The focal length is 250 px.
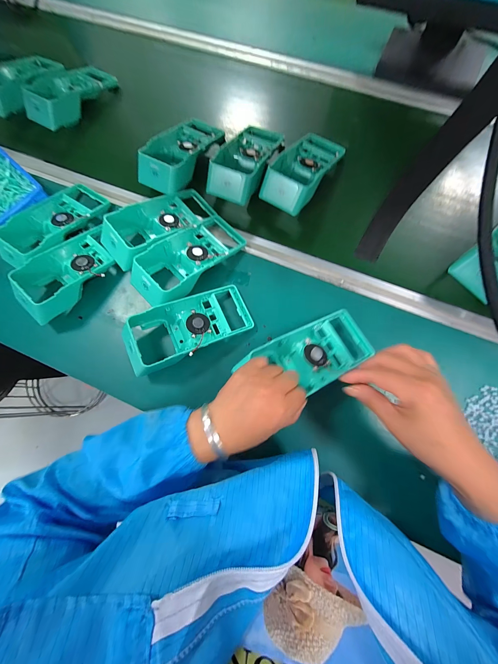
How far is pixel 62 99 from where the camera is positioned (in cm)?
47.8

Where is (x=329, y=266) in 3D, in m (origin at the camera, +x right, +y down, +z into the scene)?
(0.137, -0.110, 0.418)

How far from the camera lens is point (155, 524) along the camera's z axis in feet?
0.638

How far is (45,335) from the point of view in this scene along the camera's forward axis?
0.407 meters

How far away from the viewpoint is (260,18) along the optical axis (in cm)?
74.4

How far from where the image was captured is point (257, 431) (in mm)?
248

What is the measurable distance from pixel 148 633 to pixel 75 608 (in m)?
0.045

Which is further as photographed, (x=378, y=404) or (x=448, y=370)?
(x=448, y=370)

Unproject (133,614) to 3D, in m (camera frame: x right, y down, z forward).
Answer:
(-0.068, 0.166, 0.145)

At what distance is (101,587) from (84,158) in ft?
2.335

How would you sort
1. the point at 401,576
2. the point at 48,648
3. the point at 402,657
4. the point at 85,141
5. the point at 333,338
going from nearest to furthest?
1. the point at 48,648
2. the point at 402,657
3. the point at 401,576
4. the point at 333,338
5. the point at 85,141

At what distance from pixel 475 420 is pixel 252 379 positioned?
1.095 feet

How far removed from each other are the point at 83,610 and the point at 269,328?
12.80 inches

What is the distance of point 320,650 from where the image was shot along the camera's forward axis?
0.170 m

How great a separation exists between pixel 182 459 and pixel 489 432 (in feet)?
1.347

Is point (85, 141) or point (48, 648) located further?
point (85, 141)

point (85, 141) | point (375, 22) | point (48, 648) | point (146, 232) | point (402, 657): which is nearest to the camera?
point (48, 648)

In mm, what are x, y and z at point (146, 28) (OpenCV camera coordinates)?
(-241, -715, 583)

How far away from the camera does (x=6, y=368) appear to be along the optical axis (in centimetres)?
63.1

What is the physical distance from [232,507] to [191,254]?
1.134 ft

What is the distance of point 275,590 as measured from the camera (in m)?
0.192

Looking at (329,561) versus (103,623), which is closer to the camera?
(103,623)

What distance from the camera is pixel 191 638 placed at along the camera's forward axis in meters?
0.145
